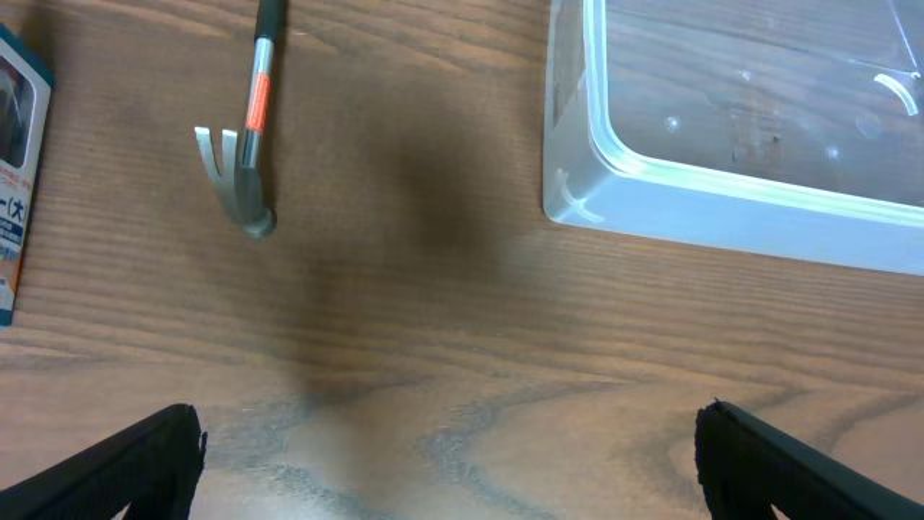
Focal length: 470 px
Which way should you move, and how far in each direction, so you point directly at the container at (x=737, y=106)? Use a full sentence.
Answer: Move the gripper 0.185 meters to the right and 0.027 meters up.
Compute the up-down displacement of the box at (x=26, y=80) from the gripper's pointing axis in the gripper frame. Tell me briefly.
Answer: 0.052 meters up.
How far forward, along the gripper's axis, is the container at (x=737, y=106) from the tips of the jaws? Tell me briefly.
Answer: Roughly 0.260 meters.
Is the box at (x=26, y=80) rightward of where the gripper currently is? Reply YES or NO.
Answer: NO.
